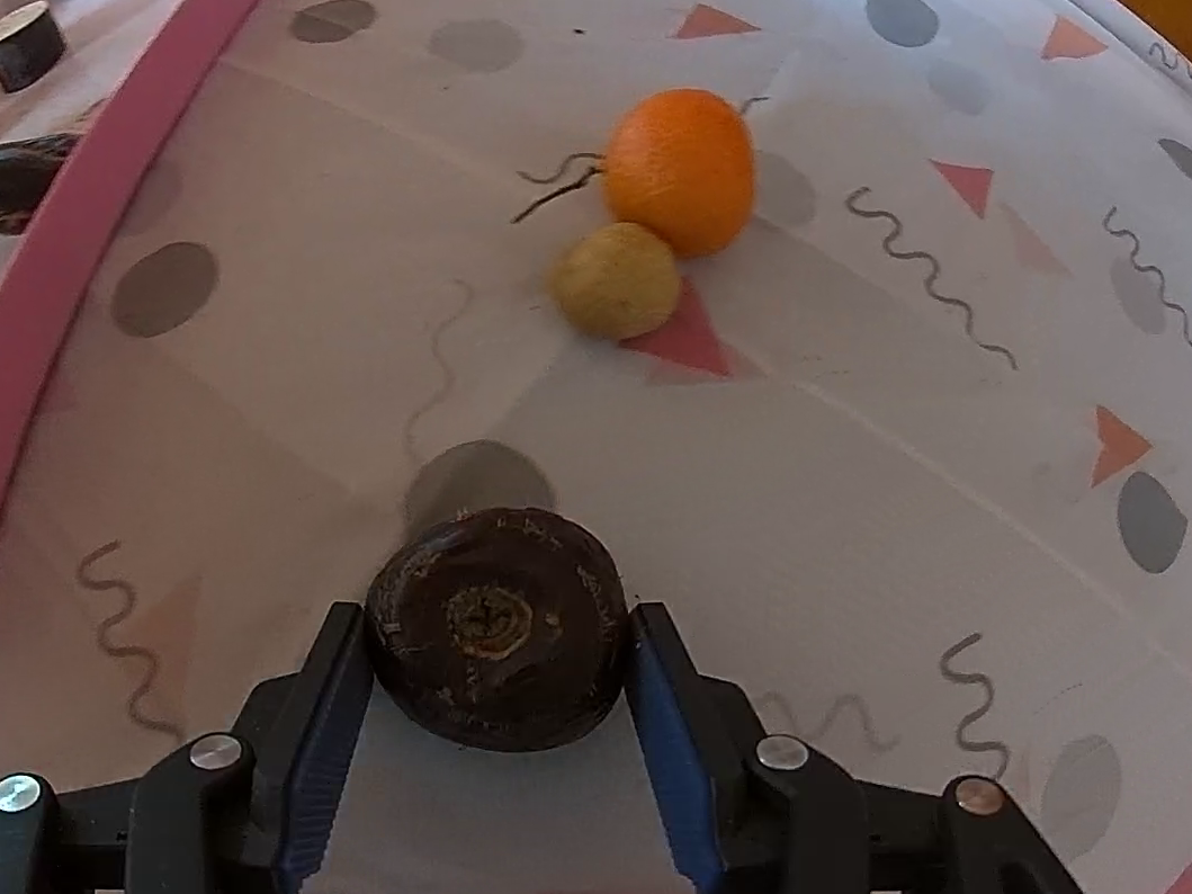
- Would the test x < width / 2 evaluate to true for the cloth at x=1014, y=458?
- no
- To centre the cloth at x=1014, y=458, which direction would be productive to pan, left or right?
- right
